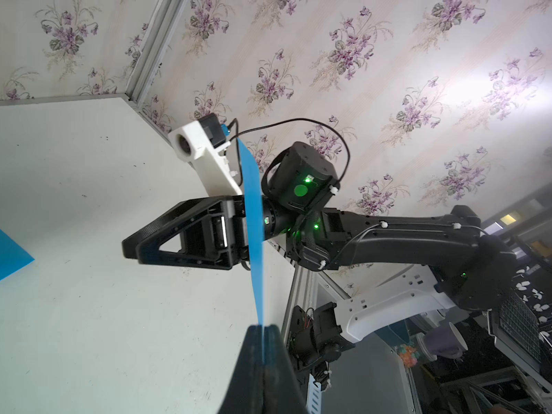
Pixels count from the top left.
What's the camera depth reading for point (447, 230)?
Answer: 341 mm
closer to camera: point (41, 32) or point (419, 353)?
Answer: point (41, 32)
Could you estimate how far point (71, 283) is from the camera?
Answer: 330 mm
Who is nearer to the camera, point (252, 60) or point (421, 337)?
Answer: point (252, 60)
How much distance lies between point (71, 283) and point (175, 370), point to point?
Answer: 200 mm
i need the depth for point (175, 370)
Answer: 365 mm
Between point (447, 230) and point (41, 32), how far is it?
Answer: 779 mm
